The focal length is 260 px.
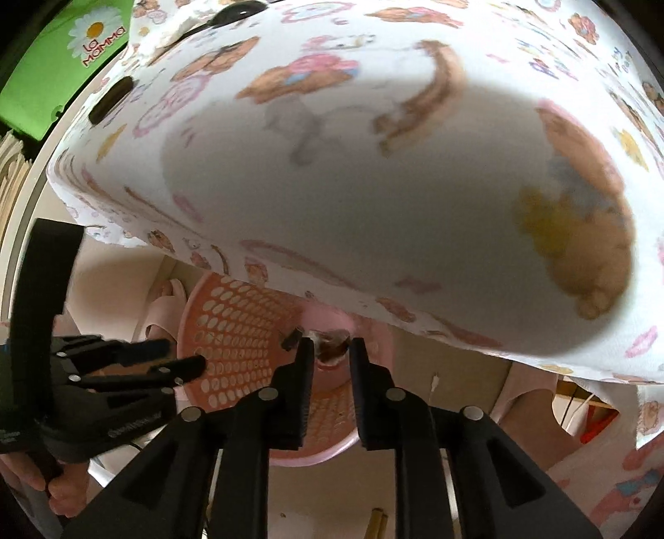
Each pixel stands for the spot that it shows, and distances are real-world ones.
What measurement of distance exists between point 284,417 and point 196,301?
0.248 metres

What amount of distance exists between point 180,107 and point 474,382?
0.490 m

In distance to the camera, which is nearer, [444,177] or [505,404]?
[444,177]

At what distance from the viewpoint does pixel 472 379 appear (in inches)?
14.68

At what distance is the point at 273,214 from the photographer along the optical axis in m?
0.042

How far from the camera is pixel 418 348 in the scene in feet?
1.327

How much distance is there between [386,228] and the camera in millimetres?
36

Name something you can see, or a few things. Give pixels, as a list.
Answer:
- green plastic tub (54, 70)
- white shelf (25, 199)
- black spoon (236, 15)

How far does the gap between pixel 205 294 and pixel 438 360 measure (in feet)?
1.221

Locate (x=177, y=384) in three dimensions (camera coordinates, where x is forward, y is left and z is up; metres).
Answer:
(0.131, 0.098, -0.067)

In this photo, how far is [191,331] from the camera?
0.883 feet

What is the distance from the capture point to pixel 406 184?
0.031 meters

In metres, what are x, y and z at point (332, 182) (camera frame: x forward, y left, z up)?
(0.034, 0.000, 0.014)

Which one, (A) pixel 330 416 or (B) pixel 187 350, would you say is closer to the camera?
(B) pixel 187 350

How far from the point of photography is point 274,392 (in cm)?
7.9

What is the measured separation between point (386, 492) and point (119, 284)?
678 mm

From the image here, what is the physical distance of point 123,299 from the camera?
420 mm

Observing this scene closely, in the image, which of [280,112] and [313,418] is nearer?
[280,112]
